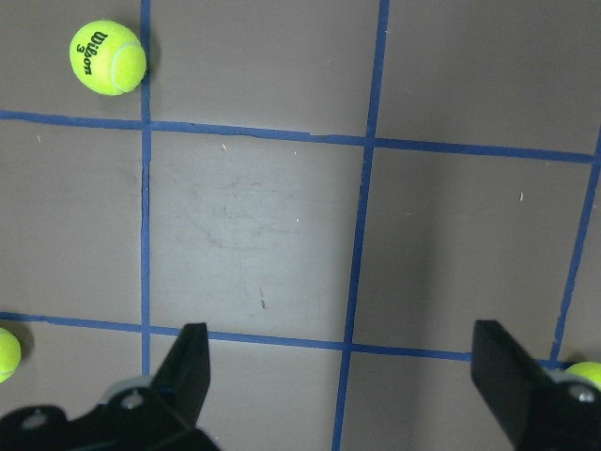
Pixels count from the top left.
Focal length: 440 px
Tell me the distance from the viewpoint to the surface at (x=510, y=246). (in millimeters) 483 millimeters.
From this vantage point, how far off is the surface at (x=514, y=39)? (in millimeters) 435 millimeters.
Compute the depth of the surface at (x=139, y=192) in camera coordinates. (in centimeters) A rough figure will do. 48 centimeters.
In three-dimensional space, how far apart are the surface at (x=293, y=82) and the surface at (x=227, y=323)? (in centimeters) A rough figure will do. 28 centimeters.
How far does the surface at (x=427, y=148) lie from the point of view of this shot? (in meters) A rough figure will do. 0.46 meters.
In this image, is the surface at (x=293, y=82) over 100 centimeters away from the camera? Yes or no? No.
